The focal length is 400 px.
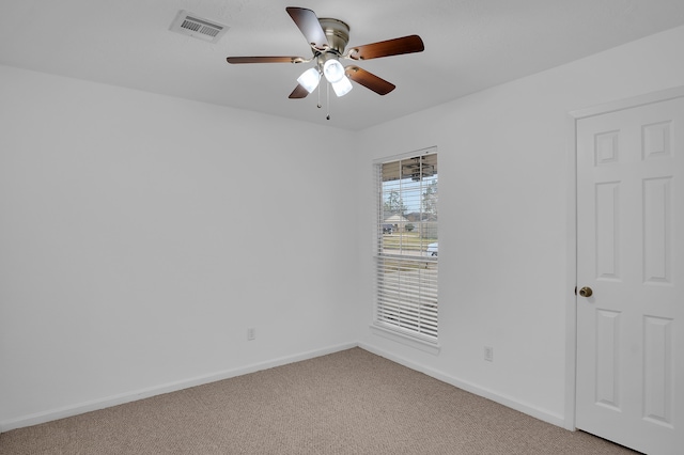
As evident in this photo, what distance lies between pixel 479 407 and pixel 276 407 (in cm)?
159

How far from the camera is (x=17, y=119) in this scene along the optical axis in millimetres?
2854

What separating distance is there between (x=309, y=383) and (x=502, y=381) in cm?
164

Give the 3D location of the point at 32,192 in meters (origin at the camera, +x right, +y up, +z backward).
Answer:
(-2.24, 0.25, -2.91)

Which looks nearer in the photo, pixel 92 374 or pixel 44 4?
pixel 44 4

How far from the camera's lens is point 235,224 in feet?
12.6

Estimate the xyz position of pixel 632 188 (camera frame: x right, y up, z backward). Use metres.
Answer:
(1.80, 0.24, -2.50)

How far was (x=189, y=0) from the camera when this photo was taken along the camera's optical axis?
6.56ft

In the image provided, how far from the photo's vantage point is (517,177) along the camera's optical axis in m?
3.12

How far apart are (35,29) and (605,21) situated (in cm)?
319

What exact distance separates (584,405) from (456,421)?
85 centimetres

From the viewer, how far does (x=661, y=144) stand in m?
2.39

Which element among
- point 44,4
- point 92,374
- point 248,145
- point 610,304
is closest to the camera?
point 44,4

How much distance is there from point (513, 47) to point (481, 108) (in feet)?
2.76

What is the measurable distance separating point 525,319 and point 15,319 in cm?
373

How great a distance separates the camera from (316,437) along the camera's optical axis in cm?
273

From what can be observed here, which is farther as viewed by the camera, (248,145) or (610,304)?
(248,145)

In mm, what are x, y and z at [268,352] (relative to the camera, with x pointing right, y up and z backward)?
(-734, -1259, -4039)

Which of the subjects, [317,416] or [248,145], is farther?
[248,145]

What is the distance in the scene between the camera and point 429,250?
395cm

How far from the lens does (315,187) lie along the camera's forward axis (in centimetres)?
438

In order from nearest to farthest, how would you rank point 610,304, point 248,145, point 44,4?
point 44,4 → point 610,304 → point 248,145

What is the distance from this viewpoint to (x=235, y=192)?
3.83 metres
